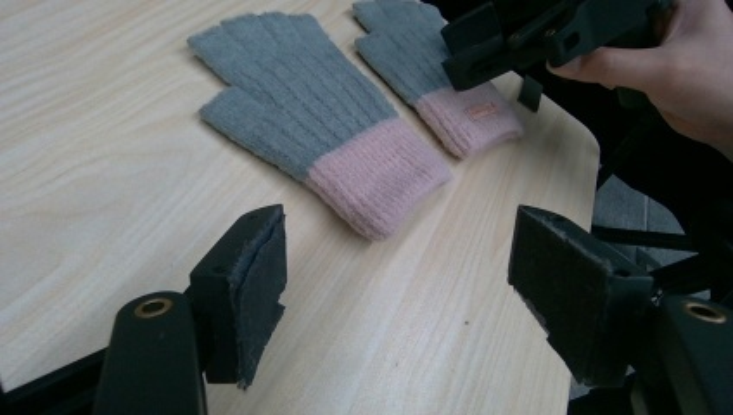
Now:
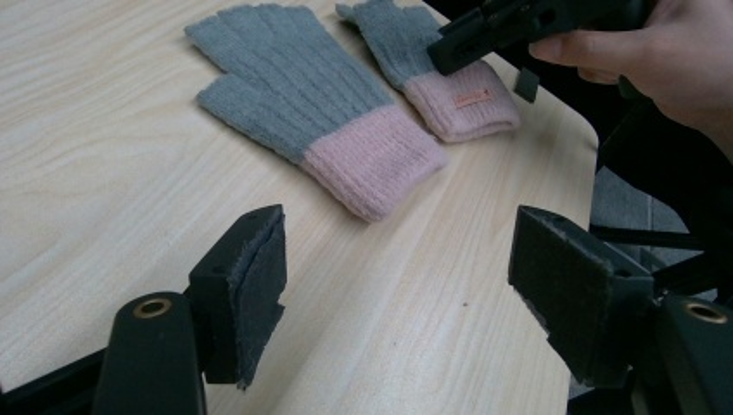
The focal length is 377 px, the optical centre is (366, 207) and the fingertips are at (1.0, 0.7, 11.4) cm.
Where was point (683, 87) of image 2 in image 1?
[701, 105]
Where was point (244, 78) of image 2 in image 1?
[248, 91]
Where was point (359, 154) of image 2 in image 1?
[363, 171]
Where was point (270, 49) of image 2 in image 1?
[274, 60]
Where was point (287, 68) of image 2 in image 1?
[291, 80]
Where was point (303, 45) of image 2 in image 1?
[307, 56]
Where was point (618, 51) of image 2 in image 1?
[639, 68]
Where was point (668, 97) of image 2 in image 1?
[685, 115]
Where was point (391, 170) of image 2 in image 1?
[395, 188]
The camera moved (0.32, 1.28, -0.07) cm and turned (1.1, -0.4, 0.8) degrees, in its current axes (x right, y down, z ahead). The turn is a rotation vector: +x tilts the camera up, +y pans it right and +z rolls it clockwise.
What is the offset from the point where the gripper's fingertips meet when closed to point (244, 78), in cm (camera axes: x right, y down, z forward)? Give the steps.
Match in image 1: (248, 91)
Lens distortion: small
With the camera's turn undone = (248, 91) rotated by (-1.1, 0.4, -0.8) degrees = (250, 101)
Parallax in y = 101 - 78 = 23 px
Pixels from centre = 101 - 207 = -106 px
Depth = (focal length * move down - pixels from centre * move ahead) / parallax = (377 * 1.28 - (-106) * (-0.07)) / 23 = (482.56 - 7.42) / 23 = 475.14 / 23 = 20.7 cm
Right of the camera = (x - centre x) * depth / focal length = (244 - 366) * 20.7 / 377 = -6.7 cm
Down from the camera = (y - centre y) * depth / focal length = (78 - 207) * 20.7 / 377 = -7.1 cm
From the fingertips = (right, down, depth) - fingertips = (-6.7, -7.1, 20.7) - (1.0, 0.7, 11.4) = (-7.7, -7.8, 9.3) cm
Between the fingers? no
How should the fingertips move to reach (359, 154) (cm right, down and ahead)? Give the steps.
Match in image 1: (363, 171)
Lens distortion: small
With the camera's turn undone = (363, 171) rotated by (-1.1, 0.4, -0.8) degrees = (365, 178)
Parallax in y = 178 - 154 = 24 px
Pixels from centre = 178 - 207 = -29 px
Depth = (focal length * move down - pixels from centre * move ahead) / parallax = (377 * 1.28 - (-29) * (-0.07)) / 24 = (482.56 - 2.03) / 24 = 480.53 / 24 = 20.0 cm
Right of the camera = (x - centre x) * depth / focal length = (359 - 366) * 20.0 / 377 = -0.4 cm
Down from the camera = (y - centre y) * depth / focal length = (154 - 207) * 20.0 / 377 = -2.8 cm
From the fingertips = (right, down, depth) - fingertips = (-0.4, -2.8, 20.0) - (1.0, 0.7, 11.4) = (-1.4, -3.5, 8.6) cm
Between the fingers? no
